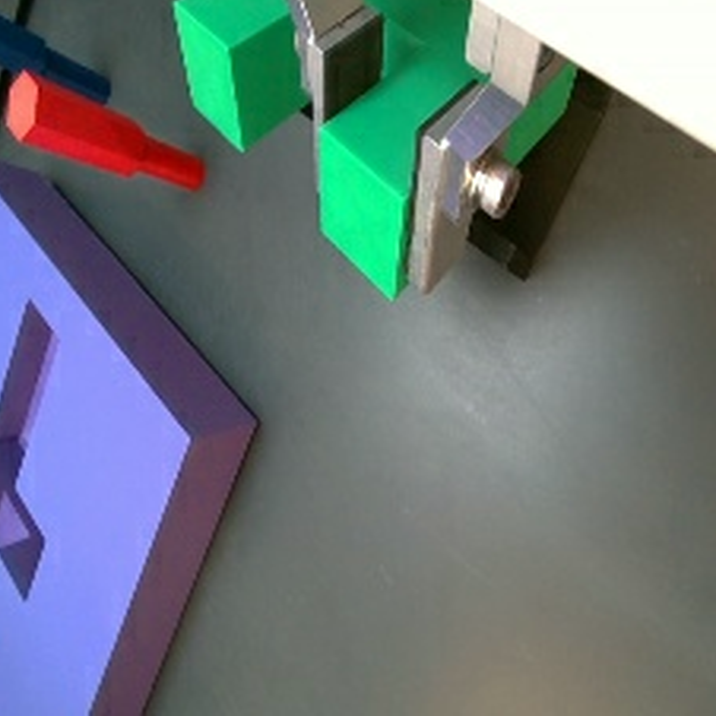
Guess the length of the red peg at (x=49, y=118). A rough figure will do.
About 10 cm
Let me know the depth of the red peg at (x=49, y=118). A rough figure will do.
About 21 cm
